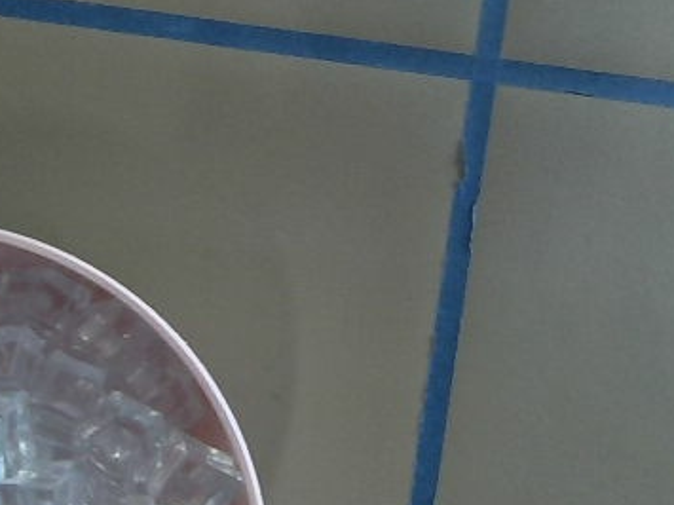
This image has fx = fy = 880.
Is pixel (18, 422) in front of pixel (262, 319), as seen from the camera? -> yes
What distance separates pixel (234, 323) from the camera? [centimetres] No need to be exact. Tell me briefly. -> Around 35 cm.
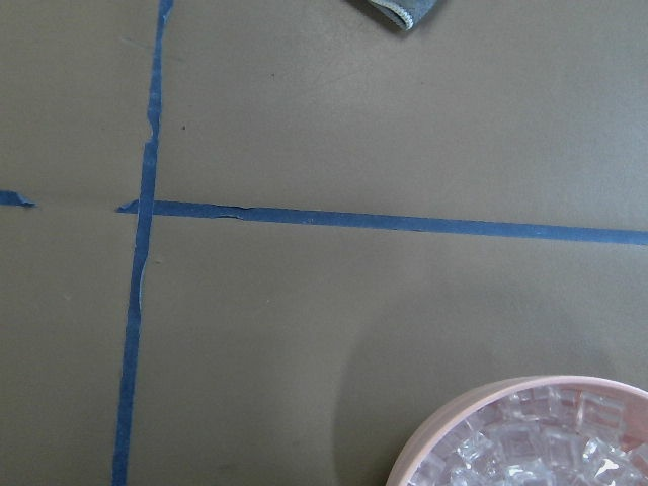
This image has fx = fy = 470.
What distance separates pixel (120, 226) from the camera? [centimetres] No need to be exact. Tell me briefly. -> Around 32 cm.
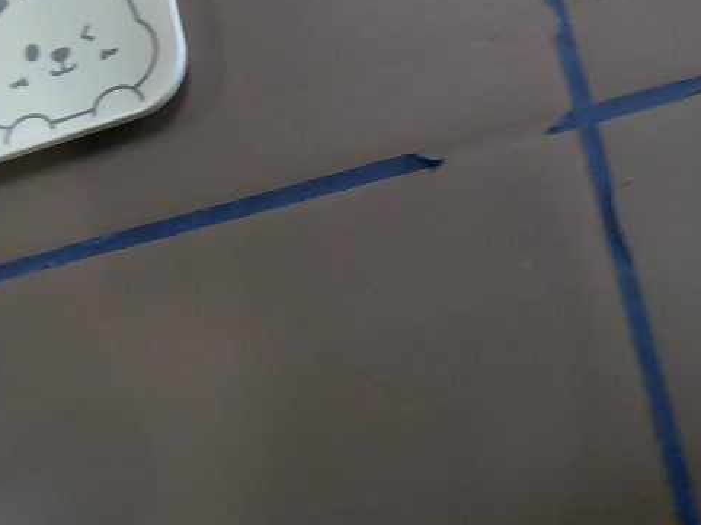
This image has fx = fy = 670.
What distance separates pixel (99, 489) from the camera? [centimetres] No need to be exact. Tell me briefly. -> Around 36 cm.
